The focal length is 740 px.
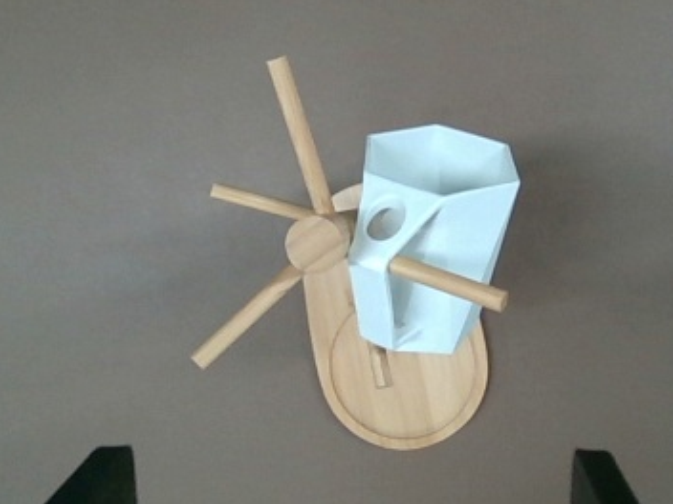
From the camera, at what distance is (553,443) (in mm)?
600

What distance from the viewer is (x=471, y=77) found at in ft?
1.92

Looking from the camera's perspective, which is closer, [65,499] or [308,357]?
[65,499]

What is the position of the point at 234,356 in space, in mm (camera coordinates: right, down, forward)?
(-84, 86, 632)

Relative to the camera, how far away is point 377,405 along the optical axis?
607 millimetres

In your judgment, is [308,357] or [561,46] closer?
[561,46]

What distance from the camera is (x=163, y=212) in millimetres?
631

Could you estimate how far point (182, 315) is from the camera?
0.64 meters

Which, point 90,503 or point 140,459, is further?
point 140,459

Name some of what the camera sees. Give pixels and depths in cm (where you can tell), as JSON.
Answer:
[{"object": "rack", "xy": [398, 399]}, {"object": "cup", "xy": [427, 251], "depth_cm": 35.5}]

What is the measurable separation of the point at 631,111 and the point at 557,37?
0.09 metres

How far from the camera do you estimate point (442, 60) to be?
1.931 ft

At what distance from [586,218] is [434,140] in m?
0.27

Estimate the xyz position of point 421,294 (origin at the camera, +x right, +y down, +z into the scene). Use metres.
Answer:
(0.045, 0.022, 0.390)

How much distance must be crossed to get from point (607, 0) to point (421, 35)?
0.15 meters

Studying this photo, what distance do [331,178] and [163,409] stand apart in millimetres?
241

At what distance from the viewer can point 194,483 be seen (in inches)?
25.41

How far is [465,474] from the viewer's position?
61.2cm
